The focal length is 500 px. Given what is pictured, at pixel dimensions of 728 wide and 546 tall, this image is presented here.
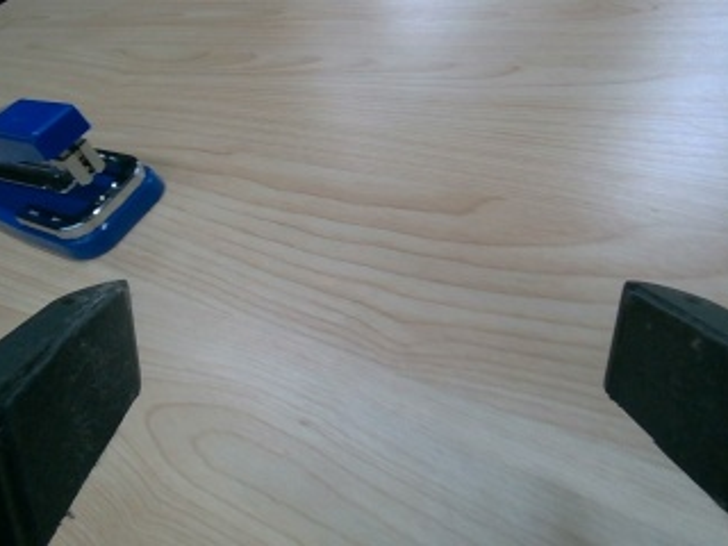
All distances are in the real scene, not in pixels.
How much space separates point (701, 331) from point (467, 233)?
0.383ft

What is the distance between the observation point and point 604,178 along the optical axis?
19.6cm

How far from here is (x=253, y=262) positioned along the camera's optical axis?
200mm

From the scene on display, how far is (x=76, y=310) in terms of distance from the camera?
7.6cm

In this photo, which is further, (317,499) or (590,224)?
(590,224)

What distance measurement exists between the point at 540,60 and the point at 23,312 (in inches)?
10.74

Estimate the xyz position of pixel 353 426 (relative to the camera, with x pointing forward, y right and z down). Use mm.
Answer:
(148, -3, 46)

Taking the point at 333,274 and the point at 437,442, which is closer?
the point at 437,442

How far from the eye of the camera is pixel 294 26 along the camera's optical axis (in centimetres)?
33.9

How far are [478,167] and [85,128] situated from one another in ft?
0.552

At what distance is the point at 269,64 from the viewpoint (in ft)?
1.015

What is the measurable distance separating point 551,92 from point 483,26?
0.081 meters

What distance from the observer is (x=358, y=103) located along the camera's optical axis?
0.261m

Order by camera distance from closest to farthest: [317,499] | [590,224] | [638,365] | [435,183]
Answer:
[638,365], [317,499], [590,224], [435,183]

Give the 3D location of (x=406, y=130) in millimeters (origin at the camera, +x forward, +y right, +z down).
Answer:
(238, 20, -68)

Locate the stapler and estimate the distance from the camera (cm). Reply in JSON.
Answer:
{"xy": [48, 176], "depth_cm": 21.9}

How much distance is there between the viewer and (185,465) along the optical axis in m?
0.148

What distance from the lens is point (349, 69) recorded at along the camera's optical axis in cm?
28.6
